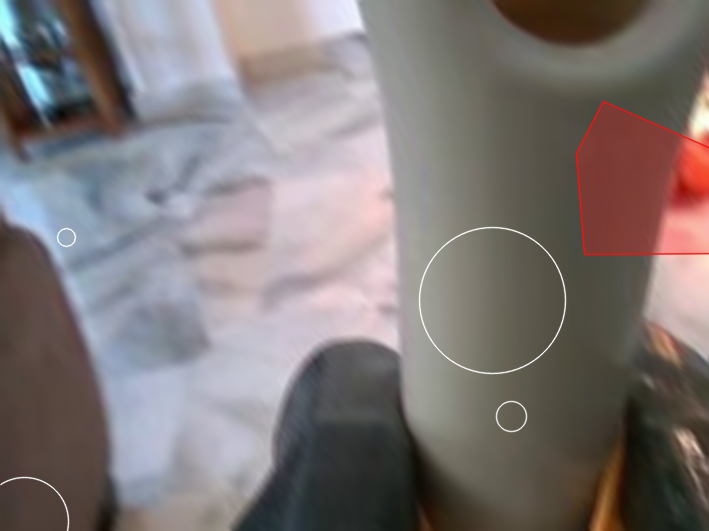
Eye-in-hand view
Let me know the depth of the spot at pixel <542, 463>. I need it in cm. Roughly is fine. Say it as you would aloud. seven centimetres
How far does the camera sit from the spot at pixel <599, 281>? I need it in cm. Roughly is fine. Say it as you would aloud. six centimetres
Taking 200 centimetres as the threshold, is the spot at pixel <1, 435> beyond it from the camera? no
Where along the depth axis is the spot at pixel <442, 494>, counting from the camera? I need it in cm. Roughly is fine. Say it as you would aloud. seven centimetres
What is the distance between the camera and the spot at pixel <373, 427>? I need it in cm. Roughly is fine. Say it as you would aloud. seven centimetres
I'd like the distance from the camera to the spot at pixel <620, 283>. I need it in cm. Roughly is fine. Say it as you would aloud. six centimetres
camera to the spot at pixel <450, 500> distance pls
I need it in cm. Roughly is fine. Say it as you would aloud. seven centimetres
